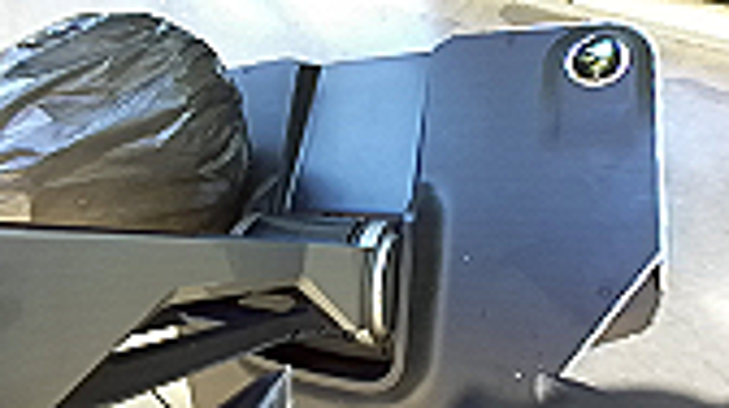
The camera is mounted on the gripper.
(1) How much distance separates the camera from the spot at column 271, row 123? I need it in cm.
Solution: ~55.4 cm
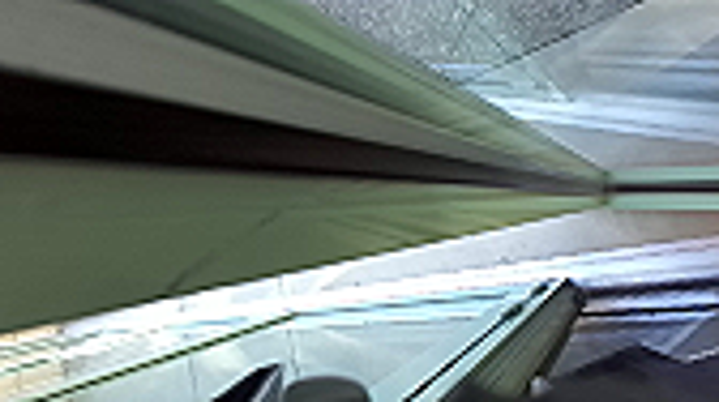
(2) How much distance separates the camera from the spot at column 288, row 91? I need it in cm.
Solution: ~15.9 cm
